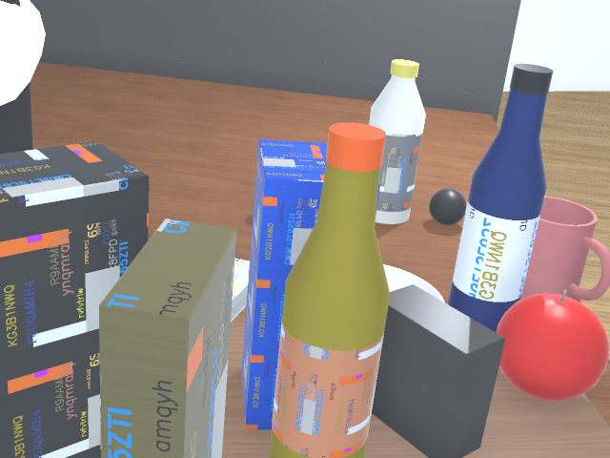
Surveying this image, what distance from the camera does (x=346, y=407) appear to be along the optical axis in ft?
1.477

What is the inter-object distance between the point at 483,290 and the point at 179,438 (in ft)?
1.250

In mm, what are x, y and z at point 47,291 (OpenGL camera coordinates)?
(-132, -32, -403)

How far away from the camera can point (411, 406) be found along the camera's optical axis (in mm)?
536

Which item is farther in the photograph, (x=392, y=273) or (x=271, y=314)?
(x=392, y=273)

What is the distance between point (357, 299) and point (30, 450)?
0.652 feet

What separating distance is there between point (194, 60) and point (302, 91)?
19.9 cm

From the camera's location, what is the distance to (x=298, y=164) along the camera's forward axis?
0.494 m

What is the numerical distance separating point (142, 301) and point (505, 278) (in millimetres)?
404

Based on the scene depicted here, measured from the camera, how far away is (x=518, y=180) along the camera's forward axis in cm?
62.1

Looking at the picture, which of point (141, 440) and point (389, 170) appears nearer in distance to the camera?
point (141, 440)

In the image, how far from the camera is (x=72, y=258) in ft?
1.328

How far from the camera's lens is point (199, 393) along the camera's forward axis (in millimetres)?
360

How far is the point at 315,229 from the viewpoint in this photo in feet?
1.413

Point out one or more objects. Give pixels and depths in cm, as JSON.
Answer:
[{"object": "ball", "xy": [447, 206], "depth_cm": 88.7}, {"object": "box", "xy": [436, 374], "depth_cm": 51.1}, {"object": "bottle", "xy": [503, 205], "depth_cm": 62.8}]

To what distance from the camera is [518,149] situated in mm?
620

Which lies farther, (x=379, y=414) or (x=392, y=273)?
(x=392, y=273)

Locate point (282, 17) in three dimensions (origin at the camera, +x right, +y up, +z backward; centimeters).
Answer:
(-3.9, 36.4, -136.0)
